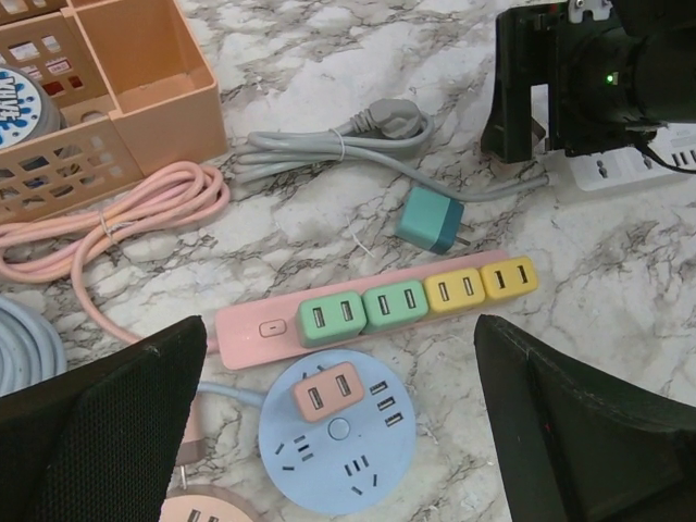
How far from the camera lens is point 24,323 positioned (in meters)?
0.294

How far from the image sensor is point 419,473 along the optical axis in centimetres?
34.5

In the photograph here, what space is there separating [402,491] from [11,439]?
32.1 cm

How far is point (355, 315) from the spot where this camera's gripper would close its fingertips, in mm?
146

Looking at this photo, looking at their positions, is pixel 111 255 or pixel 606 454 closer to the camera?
pixel 606 454

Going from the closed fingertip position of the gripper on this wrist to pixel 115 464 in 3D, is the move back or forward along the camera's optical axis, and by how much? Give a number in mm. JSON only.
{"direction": "back", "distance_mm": 55}

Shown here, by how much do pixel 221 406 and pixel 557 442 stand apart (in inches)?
11.41

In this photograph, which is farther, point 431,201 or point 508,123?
point 431,201

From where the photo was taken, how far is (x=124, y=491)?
0.321ft

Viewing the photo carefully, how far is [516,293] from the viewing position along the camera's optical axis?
318 millimetres

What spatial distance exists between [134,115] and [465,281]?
0.775 feet

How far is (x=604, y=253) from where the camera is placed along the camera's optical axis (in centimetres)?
41.9

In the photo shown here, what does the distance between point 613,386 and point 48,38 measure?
39.0 cm

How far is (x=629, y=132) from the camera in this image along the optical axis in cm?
32.2

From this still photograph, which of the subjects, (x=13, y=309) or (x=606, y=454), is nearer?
(x=606, y=454)

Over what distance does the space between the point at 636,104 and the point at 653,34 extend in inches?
1.96

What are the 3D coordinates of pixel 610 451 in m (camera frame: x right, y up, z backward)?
(0.040, -0.029, -0.070)

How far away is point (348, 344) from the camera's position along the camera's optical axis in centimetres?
34.0

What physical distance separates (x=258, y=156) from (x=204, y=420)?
19.4cm

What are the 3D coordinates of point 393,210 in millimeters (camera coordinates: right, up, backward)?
(39, 43, -399)

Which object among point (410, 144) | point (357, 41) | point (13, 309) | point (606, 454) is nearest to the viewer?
point (606, 454)

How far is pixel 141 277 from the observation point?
0.354 metres

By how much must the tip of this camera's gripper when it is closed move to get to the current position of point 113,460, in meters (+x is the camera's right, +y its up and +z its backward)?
(-0.044, -0.019, 0.055)

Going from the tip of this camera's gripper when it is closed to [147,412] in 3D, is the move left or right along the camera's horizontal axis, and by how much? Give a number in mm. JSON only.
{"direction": "left", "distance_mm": 43}

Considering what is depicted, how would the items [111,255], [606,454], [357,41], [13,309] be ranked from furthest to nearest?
[357,41]
[111,255]
[13,309]
[606,454]

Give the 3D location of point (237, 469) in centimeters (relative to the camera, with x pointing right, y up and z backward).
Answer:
(-7.7, -14.6, -32.9)

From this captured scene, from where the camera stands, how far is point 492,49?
46.2cm
